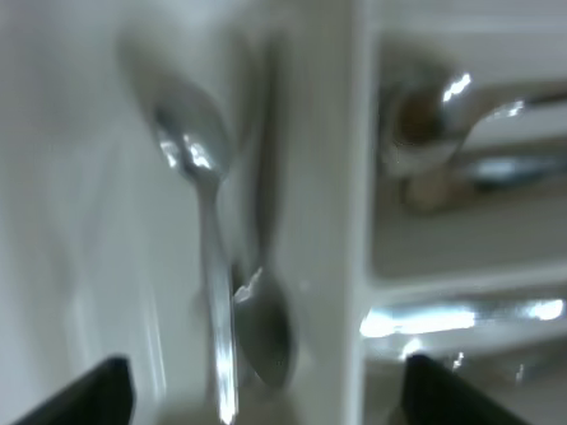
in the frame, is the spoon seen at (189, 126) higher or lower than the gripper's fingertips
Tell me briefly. In the frame, the spoon seen at (189, 126) appears higher than the gripper's fingertips.
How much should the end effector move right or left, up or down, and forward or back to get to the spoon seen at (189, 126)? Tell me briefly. The fingertips need to go 1.2 inches to the left, 1.6 inches up and 3.2 inches forward.
